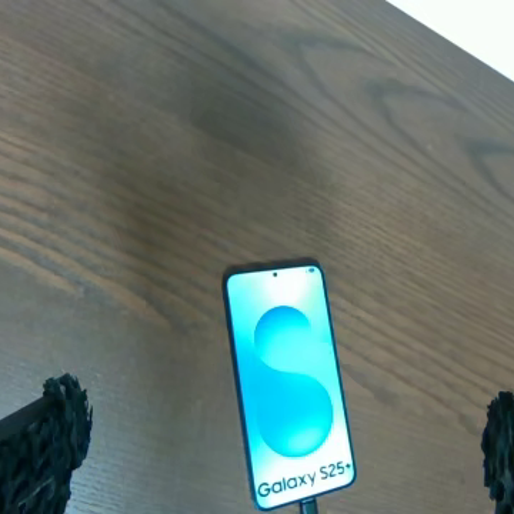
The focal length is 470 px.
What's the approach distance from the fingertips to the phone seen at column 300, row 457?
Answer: 14.9 cm ahead.
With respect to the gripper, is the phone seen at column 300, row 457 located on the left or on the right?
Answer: I'd say right.
